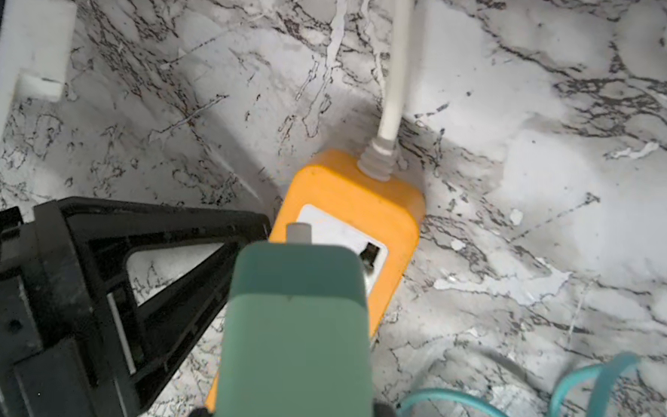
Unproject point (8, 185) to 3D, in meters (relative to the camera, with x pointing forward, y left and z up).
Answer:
(0.254, 0.173, 0.011)

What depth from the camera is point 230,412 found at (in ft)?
0.27

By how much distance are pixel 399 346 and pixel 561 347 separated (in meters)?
0.06

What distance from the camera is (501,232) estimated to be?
201mm

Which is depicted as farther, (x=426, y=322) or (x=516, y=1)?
(x=426, y=322)

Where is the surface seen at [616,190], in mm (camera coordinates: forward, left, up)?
(188, -98, 7)

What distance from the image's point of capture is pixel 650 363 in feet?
0.66

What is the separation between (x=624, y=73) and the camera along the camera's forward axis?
17.9 centimetres

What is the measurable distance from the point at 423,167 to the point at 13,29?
0.15m

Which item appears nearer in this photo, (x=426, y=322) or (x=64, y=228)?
(x=64, y=228)

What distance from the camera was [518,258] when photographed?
202 mm

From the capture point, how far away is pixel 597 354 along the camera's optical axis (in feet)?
0.67

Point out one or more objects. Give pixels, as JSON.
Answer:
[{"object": "mint-green charger plug", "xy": [292, 343]}]

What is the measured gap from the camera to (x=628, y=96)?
180 mm

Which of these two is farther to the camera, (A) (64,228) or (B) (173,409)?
(B) (173,409)

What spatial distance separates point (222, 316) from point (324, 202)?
0.09 metres

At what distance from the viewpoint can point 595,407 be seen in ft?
0.67
